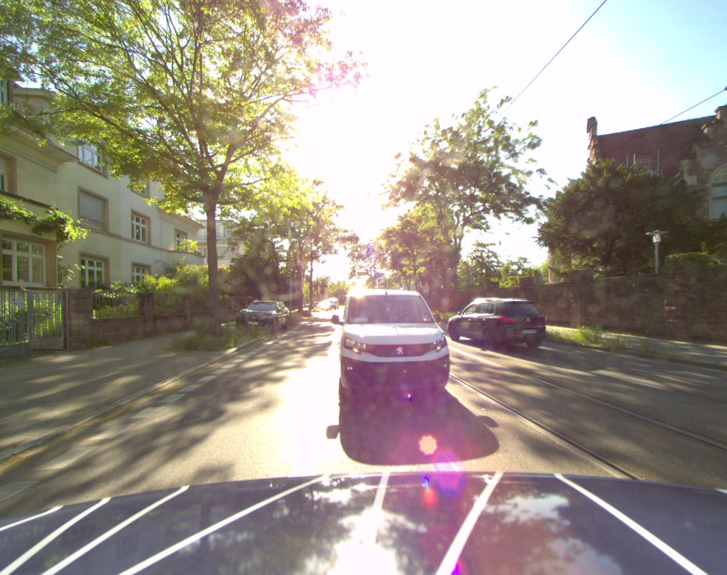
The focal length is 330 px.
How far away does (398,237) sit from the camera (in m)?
35.1

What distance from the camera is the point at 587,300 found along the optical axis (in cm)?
1445

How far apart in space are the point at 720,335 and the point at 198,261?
98.5 ft

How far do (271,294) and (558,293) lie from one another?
1093 inches

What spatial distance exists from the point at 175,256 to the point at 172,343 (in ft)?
49.3

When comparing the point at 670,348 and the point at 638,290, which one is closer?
the point at 670,348

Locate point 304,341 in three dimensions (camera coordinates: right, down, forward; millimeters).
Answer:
(-2459, 2314, 14425)

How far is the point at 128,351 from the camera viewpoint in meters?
10.9

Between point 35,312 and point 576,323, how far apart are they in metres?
20.0

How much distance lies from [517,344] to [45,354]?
13559 mm

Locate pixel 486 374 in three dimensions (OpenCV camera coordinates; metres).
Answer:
(2.80, 1.96, 7.23)

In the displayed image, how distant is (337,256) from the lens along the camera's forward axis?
45.7 m

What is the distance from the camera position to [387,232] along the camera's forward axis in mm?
32428

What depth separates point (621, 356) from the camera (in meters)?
8.89

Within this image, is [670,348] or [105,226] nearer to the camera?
[670,348]

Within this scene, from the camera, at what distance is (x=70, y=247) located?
55.1 ft

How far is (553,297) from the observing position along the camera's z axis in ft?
55.5

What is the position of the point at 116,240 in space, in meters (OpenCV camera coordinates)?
(-13.72, -2.59, 20.06)

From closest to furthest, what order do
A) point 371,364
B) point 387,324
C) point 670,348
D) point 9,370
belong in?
1. point 371,364
2. point 387,324
3. point 9,370
4. point 670,348

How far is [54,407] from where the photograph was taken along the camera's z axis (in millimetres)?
5606

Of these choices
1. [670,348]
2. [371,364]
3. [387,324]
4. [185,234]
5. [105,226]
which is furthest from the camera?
[185,234]

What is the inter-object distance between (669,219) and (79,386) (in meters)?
23.2

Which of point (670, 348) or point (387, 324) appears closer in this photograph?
point (387, 324)
